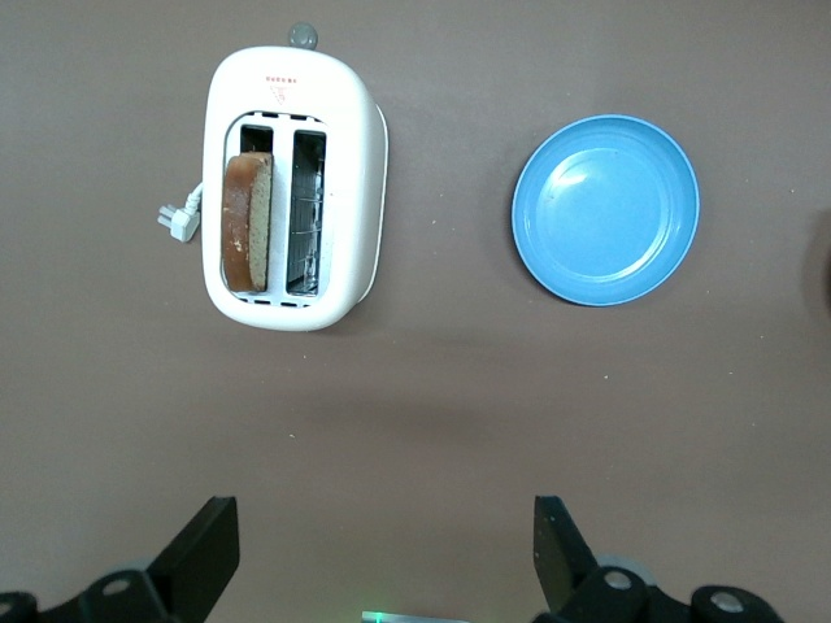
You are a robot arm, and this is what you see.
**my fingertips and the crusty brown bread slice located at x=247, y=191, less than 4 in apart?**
no

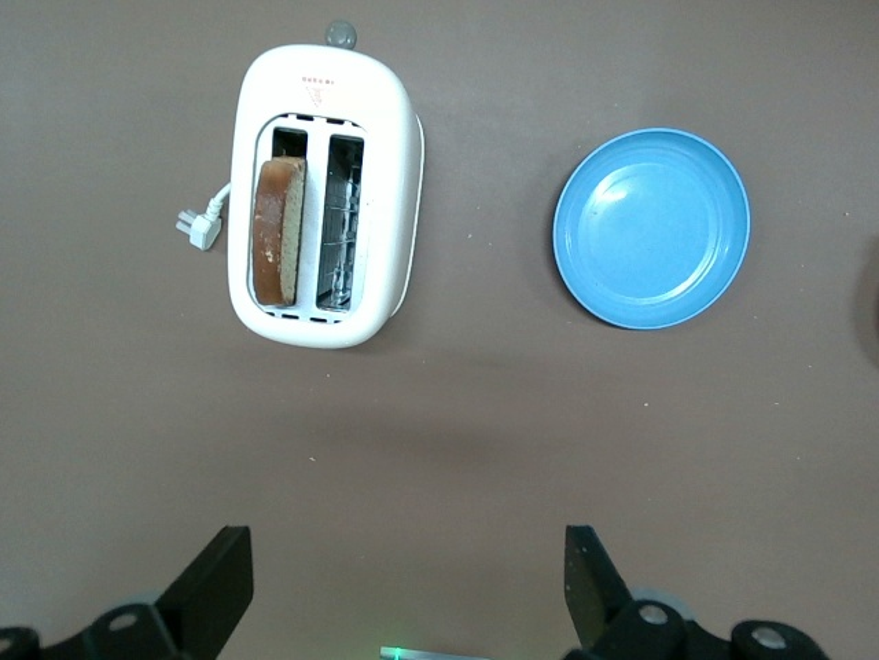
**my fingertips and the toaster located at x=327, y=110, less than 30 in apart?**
yes

